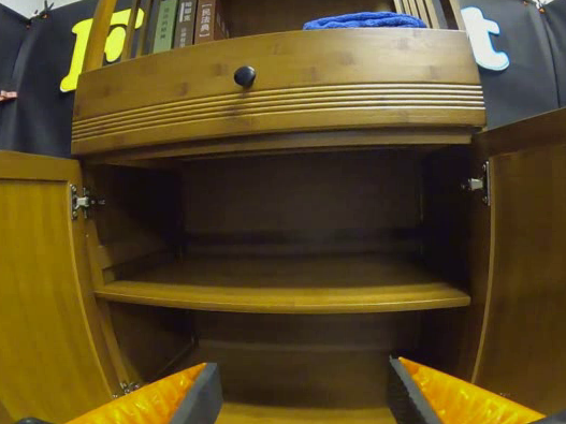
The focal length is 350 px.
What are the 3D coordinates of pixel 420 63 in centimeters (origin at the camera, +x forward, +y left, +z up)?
(35.2, -16.2, 20.1)

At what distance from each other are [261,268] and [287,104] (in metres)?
0.365

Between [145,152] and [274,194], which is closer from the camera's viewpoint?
[145,152]

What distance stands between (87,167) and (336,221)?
0.545 meters

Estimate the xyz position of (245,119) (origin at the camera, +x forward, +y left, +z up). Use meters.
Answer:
(0.382, 0.044, 0.121)

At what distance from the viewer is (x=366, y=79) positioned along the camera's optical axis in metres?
0.361

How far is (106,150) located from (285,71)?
10.36 inches

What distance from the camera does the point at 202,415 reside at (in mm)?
113

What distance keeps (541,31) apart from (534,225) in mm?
1276

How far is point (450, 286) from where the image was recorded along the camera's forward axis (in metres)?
0.435

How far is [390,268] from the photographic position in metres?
0.576

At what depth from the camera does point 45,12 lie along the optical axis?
0.828 meters

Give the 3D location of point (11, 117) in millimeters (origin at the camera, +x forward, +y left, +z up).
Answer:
(826, 892, 347)

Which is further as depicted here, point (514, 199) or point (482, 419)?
point (514, 199)

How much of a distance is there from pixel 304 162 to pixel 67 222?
1.772 feet

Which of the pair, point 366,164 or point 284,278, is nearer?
point 284,278

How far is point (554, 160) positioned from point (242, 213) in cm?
67.6

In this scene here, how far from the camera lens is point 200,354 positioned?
794 mm

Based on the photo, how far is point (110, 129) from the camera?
0.412 m

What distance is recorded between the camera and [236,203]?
2.660 ft

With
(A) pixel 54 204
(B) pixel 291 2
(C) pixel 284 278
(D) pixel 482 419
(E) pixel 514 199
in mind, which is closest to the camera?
(D) pixel 482 419

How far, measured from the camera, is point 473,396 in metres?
0.091

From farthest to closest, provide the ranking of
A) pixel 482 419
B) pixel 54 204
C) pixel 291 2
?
pixel 291 2, pixel 54 204, pixel 482 419
